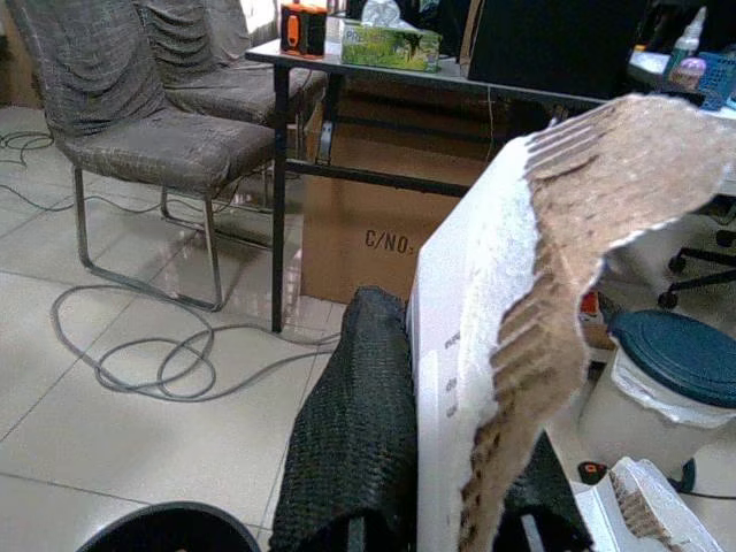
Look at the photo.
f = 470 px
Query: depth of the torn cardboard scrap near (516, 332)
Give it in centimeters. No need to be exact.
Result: It's roughly 6cm from the lens.
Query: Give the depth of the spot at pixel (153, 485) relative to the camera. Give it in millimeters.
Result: 878mm.
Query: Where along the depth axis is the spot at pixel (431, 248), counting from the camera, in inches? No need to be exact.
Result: The camera is 3in from the spot at pixel (431, 248).
